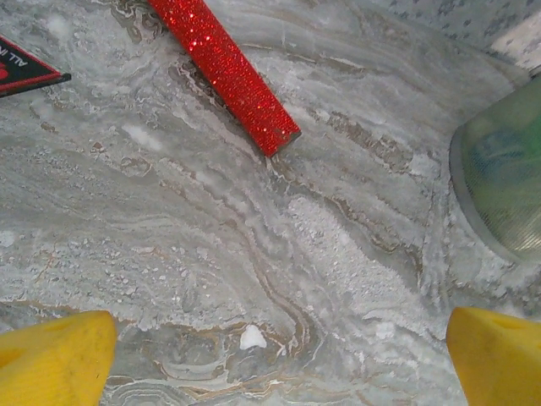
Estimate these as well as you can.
In this wrist-cam shot, is the red glittery tube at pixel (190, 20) on the left or the right side of the fingers?
Answer: left
how much further forward from the fingertips to the red glittery tube
(in millimetres)
Answer: about 245mm
In the wrist camera, up or down from the end effector centerline, how far is the red glittery tube in millimetres?
Answer: 91mm up
